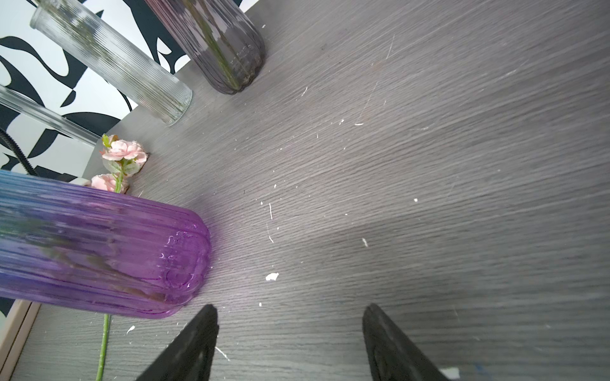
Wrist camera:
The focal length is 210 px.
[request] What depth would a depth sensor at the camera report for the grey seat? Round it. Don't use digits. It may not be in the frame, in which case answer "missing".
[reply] missing
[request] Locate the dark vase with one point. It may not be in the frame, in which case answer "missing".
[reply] (224, 50)
